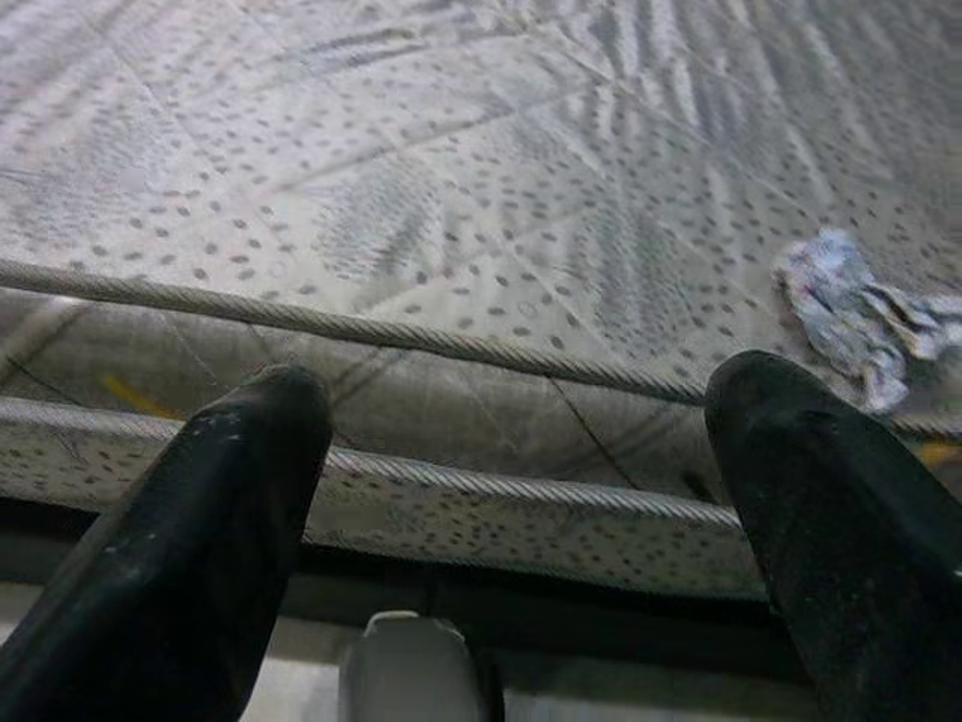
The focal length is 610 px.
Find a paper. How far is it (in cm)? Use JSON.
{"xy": [859, 315], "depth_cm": 29.8}
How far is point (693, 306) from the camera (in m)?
0.327
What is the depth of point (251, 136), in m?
0.362
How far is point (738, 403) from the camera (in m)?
0.089
